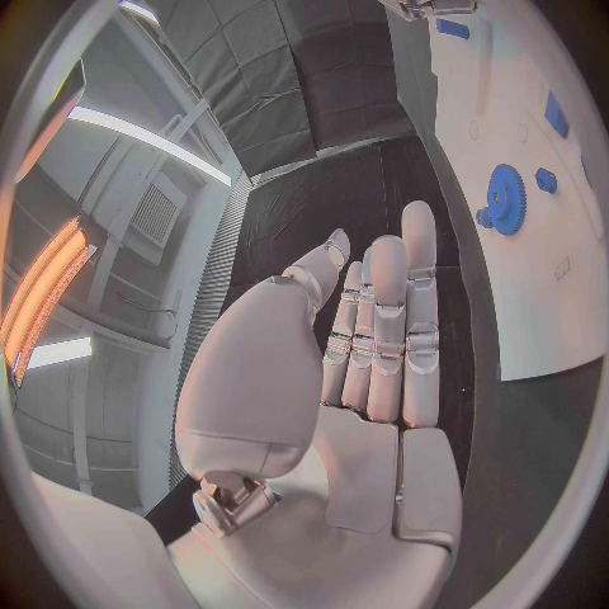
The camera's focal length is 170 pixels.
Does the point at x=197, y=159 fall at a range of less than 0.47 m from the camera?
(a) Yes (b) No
(b) No
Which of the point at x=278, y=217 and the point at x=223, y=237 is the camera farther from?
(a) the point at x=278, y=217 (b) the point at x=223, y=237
(b) the point at x=223, y=237
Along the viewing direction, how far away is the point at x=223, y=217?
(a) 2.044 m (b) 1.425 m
(b) 1.425 m
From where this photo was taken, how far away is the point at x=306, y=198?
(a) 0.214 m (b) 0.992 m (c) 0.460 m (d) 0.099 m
(b) 0.992 m
